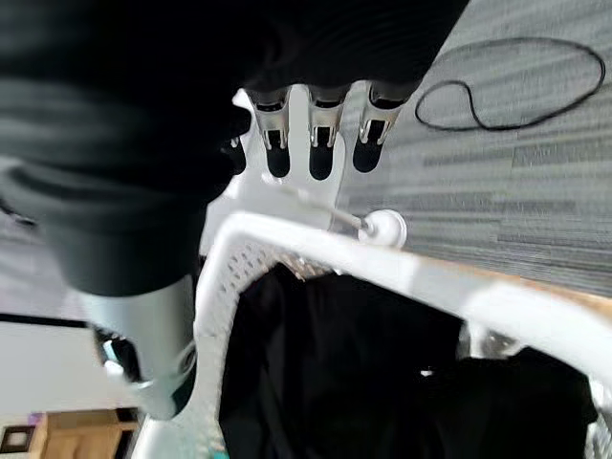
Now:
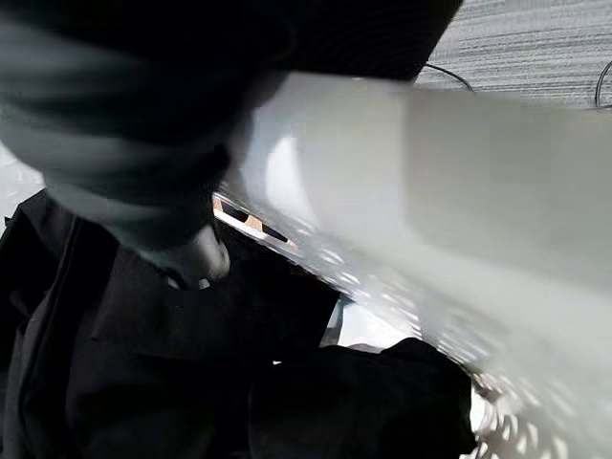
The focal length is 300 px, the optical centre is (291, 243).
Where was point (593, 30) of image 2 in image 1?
out of view
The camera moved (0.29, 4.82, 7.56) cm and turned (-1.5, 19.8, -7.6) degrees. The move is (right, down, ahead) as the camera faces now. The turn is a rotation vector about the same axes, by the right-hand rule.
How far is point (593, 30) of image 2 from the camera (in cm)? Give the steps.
In image 1: out of view, so can't triangulate
Estimated depth ≈ 50.1 cm
